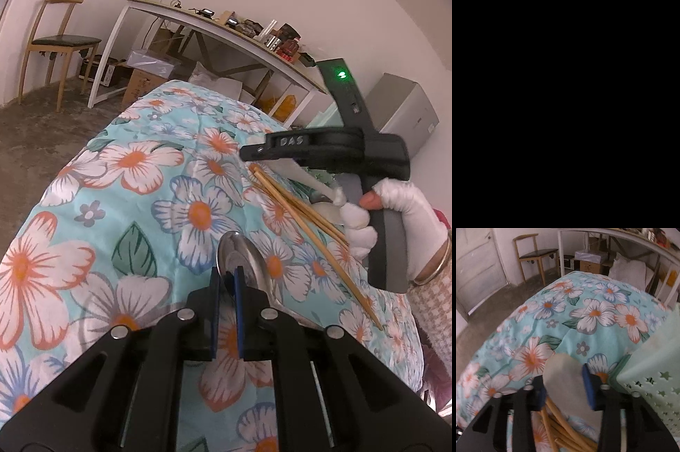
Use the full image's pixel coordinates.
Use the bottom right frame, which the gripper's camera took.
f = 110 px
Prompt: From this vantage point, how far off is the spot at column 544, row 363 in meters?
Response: Roughly 0.119 m

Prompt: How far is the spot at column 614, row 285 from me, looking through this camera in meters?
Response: Roughly 0.194 m

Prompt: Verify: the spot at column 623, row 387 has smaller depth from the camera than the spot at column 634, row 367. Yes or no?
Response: No

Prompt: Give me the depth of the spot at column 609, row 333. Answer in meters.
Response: Roughly 0.136 m

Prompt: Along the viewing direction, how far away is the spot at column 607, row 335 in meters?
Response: Roughly 0.135 m

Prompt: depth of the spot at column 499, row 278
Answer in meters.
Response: Roughly 1.109 m

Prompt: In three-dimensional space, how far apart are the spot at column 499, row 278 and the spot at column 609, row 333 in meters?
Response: Roughly 1.677 m

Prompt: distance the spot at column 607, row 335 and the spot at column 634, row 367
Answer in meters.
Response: Roughly 0.066 m

